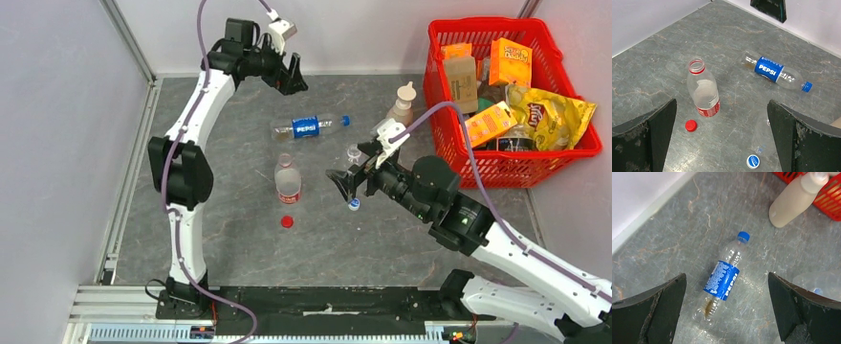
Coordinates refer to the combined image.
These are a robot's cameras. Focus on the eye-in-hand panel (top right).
Which of point [753, 94] and the white cap at [753, 161] is at the greater distance from the camera?

Farther: point [753, 94]

From where this photo was taken, how far away is the unlabelled bottle at [763, 134]?

The unlabelled bottle at [763, 134] sits about 43.2cm away.

For this image, is the camera closer to point [642, 8] or not, when compared with point [712, 103]?

Nope

Point [772, 111] and point [827, 39]: how much farther off is the second one?

It's 46.1cm deeper.

Given point [638, 135] and point [670, 56], return the one farther from the camera.

Probably point [670, 56].

need distance the white cap at [753, 161] to the unlabelled bottle at [763, 134]

Best guess: 8.0cm.

